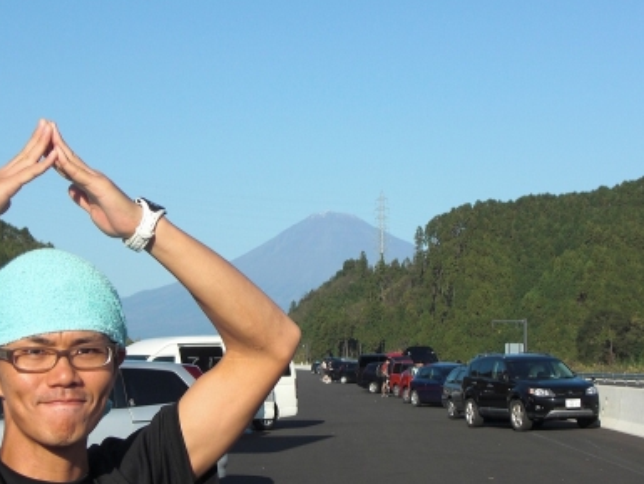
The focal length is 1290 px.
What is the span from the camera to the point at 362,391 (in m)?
64.3

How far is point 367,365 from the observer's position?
214 feet

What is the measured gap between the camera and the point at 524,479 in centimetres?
1751

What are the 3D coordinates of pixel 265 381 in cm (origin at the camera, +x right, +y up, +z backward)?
(-14, -33, -312)

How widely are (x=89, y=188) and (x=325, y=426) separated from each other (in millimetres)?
29099

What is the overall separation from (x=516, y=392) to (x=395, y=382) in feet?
83.3

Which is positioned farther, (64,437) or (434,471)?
(434,471)

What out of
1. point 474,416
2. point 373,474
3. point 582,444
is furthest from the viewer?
point 474,416

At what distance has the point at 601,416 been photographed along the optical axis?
30.9m

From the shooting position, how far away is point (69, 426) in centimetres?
275

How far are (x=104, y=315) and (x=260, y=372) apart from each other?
19.3 inches

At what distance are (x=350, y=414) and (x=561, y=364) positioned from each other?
30.9 ft

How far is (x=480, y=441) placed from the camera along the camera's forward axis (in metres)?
25.7

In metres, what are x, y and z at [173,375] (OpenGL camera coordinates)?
(-1.77, -1.59, -15.33)

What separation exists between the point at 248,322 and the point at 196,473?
38cm

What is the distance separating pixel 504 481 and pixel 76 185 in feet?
49.3

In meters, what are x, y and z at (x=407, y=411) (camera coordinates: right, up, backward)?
(2.63, -5.23, -40.29)

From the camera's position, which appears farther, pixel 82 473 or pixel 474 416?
pixel 474 416

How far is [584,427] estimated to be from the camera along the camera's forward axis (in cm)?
2978

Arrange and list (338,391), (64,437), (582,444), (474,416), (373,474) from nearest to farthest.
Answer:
(64,437)
(373,474)
(582,444)
(474,416)
(338,391)

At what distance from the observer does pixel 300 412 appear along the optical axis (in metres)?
39.2

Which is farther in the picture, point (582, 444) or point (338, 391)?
point (338, 391)

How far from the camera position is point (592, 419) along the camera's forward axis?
2893cm
